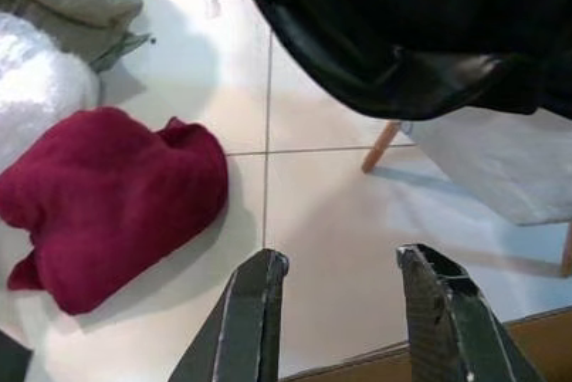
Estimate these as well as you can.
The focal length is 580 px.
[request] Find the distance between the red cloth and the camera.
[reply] 81.6 cm
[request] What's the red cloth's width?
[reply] 32.2 cm
